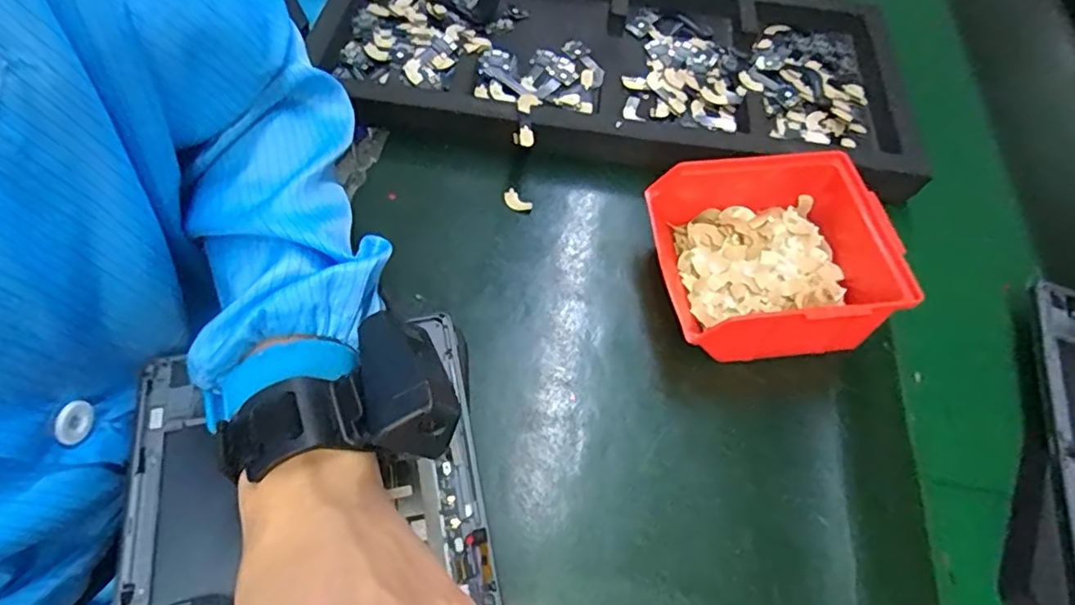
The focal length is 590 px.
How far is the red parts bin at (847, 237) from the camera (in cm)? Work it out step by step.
Edge pixels: (656, 256), (905, 256)
Actual span ≈ 15.9 cm
Span in the image = 905 - 656 = 249 px
Distance from the camera = focal length * actual span / span in the image = 590 * 15.9 / 249 = 37.7 cm
